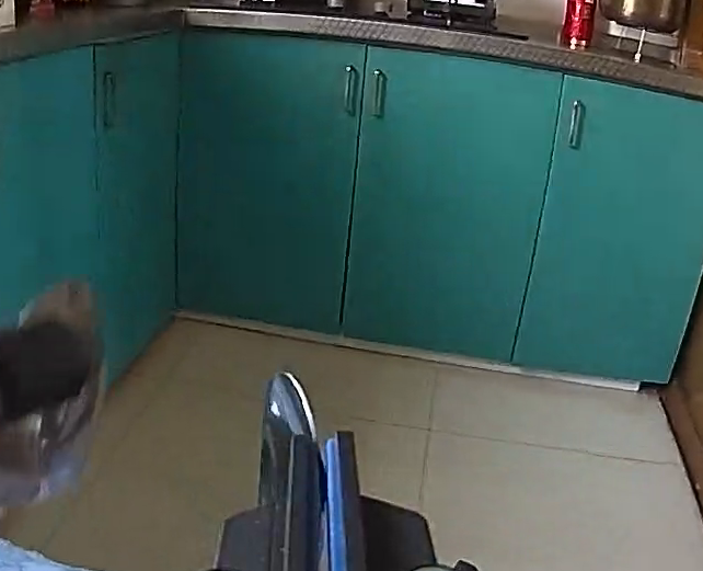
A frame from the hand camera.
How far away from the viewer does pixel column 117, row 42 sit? Roughly 1127 millimeters.
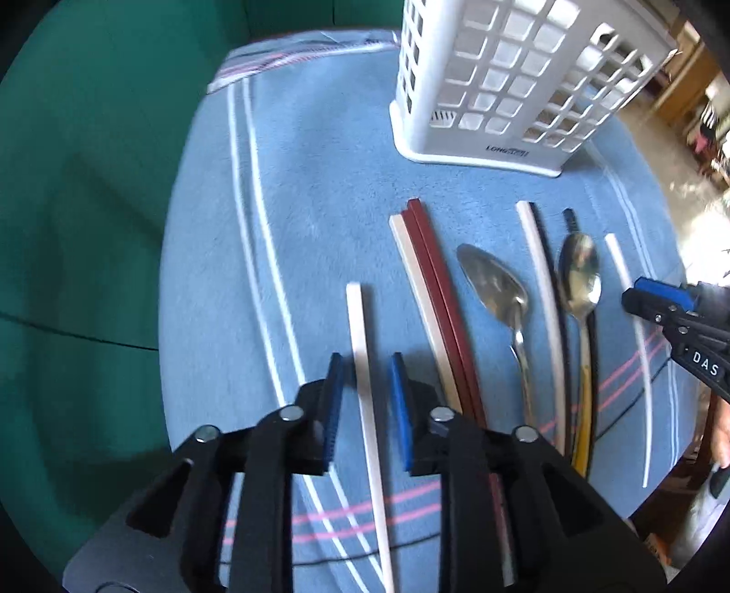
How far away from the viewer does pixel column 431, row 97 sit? Roughly 117 millimeters.
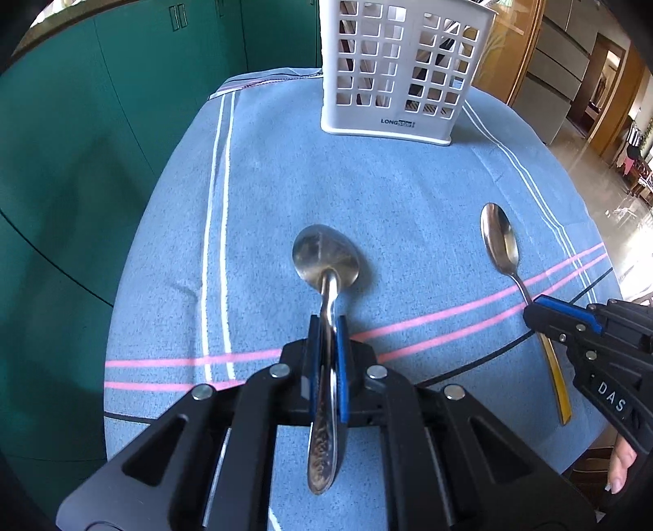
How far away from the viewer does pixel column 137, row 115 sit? Roughly 414 millimeters.
